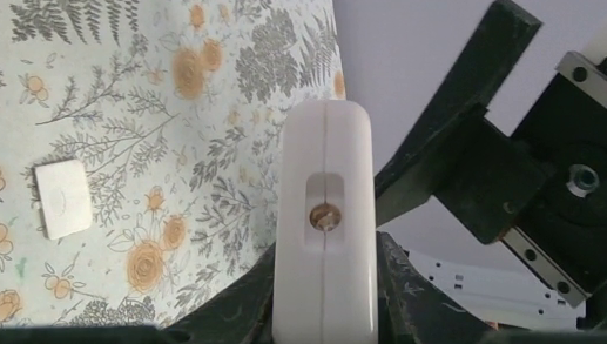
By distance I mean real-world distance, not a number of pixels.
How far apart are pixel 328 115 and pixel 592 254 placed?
6.91 inches

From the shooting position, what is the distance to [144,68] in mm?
416

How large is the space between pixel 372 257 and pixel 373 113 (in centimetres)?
76.9

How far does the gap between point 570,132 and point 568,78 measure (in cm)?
2.5

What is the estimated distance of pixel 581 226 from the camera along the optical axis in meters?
0.21

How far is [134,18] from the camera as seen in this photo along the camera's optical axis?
1.327 ft

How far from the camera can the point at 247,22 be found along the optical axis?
55.0 cm

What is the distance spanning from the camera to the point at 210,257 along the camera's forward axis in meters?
0.50

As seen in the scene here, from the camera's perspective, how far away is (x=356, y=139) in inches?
3.72

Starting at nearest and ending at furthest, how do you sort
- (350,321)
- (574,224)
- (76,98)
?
(350,321), (574,224), (76,98)

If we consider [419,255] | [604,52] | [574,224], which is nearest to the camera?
[604,52]

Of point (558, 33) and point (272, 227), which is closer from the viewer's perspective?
point (272, 227)

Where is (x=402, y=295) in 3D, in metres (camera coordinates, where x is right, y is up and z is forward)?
(0.018, -0.023, 0.092)

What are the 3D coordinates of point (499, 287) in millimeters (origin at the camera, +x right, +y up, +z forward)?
(212, -124, 525)

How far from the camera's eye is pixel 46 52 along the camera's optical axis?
0.34 meters

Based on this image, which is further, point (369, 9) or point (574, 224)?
point (369, 9)

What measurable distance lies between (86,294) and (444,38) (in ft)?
1.96

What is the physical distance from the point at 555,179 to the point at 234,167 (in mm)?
366

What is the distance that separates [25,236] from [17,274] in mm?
23

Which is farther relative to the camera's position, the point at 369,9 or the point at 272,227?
the point at 369,9

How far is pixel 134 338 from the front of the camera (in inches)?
1.47

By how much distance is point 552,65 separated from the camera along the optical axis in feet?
2.28

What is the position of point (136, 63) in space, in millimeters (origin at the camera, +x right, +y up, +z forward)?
(-130, 85, 409)
